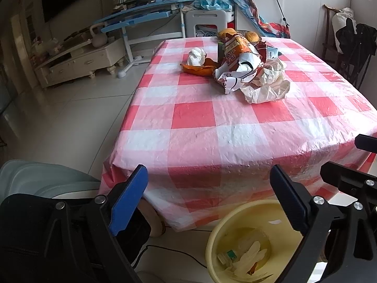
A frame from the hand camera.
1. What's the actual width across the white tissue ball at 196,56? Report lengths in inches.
Best guess: 1.4 in.
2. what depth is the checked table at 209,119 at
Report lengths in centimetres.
The checked table at 209,119 sits about 20.8 cm away.
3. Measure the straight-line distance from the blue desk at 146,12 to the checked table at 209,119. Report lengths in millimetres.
Roughly 1132 mm.
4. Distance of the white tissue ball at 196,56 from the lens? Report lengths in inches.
It's 12.5 in away.
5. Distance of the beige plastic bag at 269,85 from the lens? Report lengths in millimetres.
217 mm, roughly.
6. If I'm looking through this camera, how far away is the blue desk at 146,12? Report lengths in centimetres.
Its depth is about 89.9 cm.
